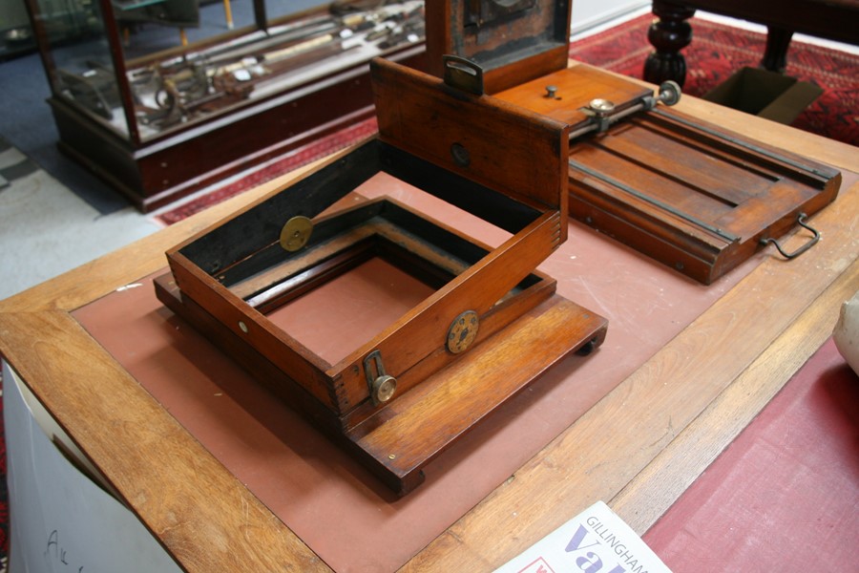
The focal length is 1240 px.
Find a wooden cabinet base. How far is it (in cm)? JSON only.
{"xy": [219, 140], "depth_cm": 317.6}
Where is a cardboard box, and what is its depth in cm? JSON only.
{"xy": [764, 95], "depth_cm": 308.6}
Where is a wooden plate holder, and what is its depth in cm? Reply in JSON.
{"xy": [465, 273], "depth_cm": 171.9}
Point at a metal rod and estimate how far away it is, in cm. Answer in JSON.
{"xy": [744, 145], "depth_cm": 223.9}
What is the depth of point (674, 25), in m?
3.12
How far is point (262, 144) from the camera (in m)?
3.31
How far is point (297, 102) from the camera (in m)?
3.33
